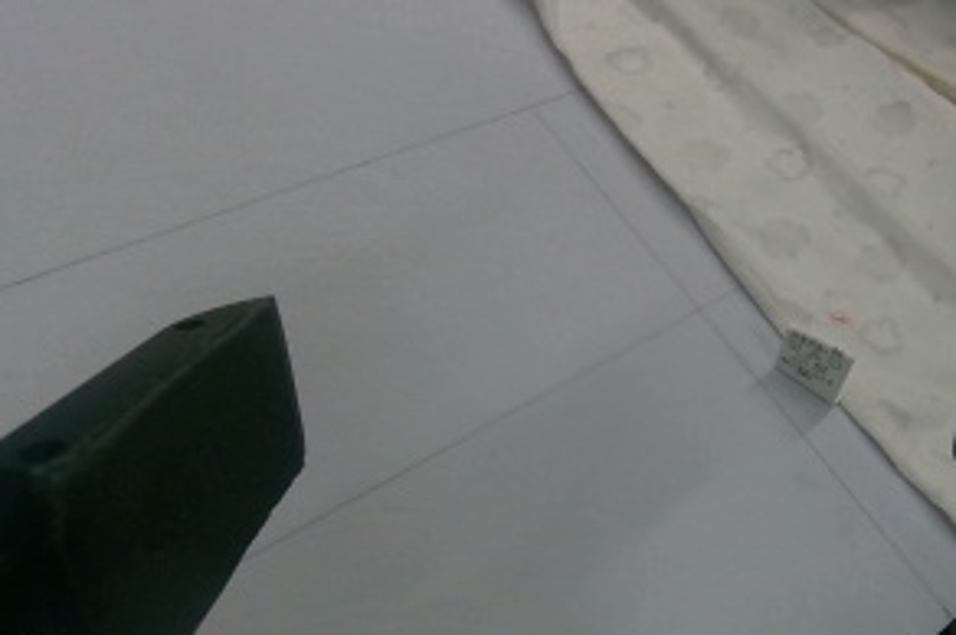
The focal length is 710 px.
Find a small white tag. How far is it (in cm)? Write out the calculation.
Position in the image: (813, 361)
Edge pixels: (781, 352), (841, 379)
Apparent size = √((841 − 781)² + (379 − 352)²) = 66 px
True size ≈ 1.8 cm
Distance = focal length × true size ÷ apparent size = 710 × 1.8 ÷ 66 = 19.4 cm
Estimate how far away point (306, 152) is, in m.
0.21
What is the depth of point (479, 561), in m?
0.17
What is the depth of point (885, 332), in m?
0.22
